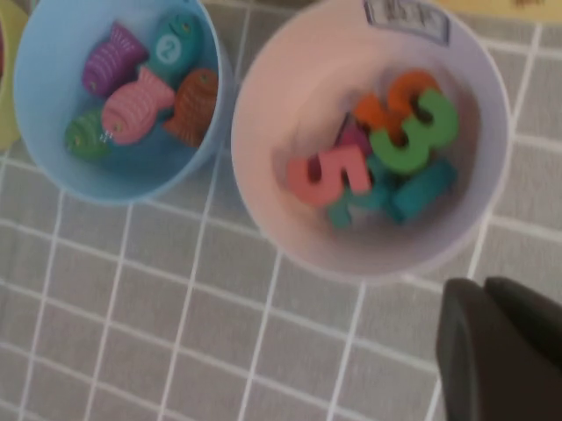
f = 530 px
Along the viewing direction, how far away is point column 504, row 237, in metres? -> 0.257
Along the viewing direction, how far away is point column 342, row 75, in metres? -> 0.272
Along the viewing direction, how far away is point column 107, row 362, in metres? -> 0.337
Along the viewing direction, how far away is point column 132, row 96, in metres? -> 0.274
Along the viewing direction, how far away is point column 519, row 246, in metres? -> 0.255
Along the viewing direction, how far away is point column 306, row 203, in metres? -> 0.279
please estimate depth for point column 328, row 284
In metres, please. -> 0.287
